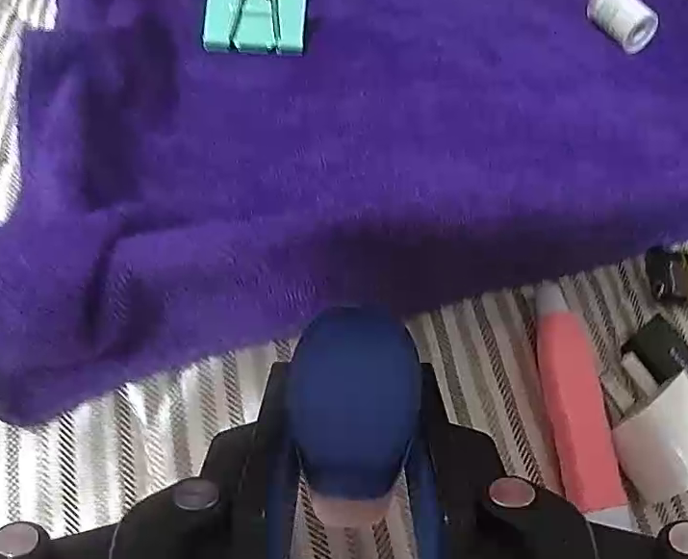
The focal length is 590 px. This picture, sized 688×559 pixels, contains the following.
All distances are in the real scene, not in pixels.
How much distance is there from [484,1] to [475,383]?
213 millimetres

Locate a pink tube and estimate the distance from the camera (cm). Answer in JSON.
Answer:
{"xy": [581, 419], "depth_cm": 15.7}

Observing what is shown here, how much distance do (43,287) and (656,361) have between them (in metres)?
0.180

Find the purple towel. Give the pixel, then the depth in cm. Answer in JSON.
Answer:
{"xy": [408, 140], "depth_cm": 21.4}

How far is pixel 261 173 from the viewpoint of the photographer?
0.636 ft

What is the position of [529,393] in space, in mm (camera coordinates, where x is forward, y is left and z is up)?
(173, -57, -35)

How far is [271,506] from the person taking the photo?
8.2 cm

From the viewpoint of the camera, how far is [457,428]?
3.83 inches

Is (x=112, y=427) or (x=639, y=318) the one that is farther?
(x=639, y=318)

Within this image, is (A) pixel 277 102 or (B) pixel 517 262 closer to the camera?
(B) pixel 517 262

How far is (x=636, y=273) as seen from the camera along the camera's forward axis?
20.5cm

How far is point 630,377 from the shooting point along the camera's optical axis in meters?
0.180

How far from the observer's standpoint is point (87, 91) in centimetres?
16.1

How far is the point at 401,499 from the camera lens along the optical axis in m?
0.148

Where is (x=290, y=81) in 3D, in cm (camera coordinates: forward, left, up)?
(22.2, 2.1, 7.7)

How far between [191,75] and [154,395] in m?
0.126

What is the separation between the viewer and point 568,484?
0.151 m

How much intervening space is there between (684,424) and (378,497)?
0.324 feet

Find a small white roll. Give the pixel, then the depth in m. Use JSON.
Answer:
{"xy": [622, 15], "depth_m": 0.270}

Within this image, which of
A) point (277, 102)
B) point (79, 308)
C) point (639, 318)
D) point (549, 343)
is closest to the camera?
point (79, 308)

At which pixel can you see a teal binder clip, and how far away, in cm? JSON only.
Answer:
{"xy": [256, 20], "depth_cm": 22.3}
